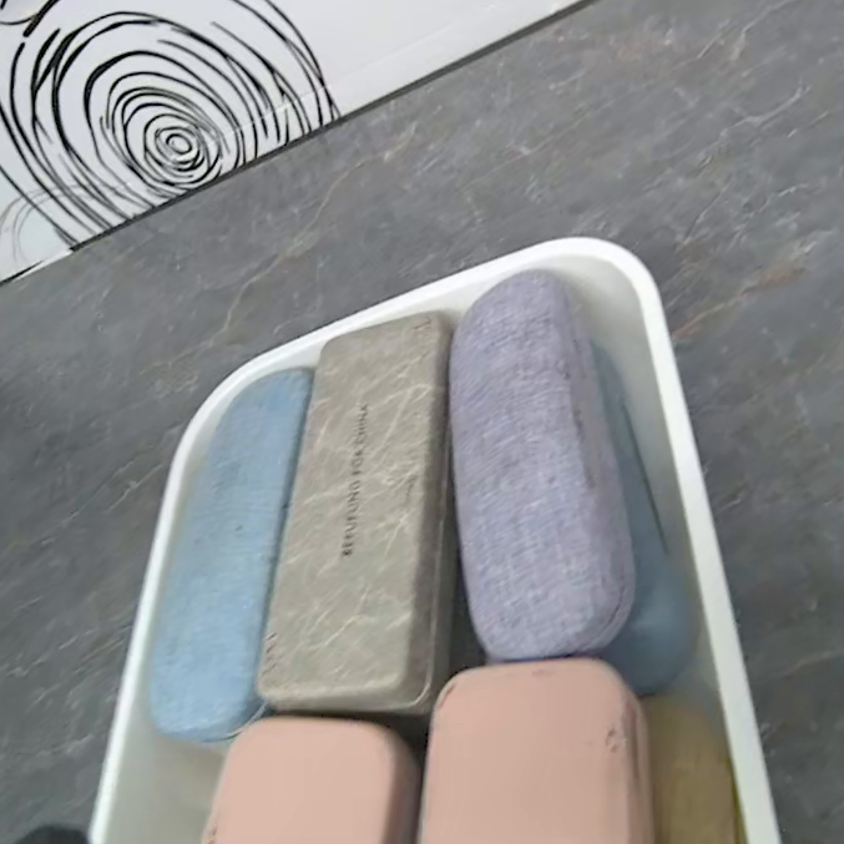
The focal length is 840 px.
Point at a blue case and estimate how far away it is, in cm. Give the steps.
Location: (226, 547)
Endpoints: (197, 740), (253, 383)
Size in pixels = sqrt((253 - 197)^2 + (740 - 383)^2) = 361 px
Actual size: about 15.4 cm
Depth = focal length * actual size / size in pixels = 840 * 15.4 / 361 = 35.8 cm
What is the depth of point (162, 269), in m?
0.66
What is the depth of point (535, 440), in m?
0.31
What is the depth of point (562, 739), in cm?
26.2
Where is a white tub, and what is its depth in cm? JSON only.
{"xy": [158, 776], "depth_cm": 34.0}
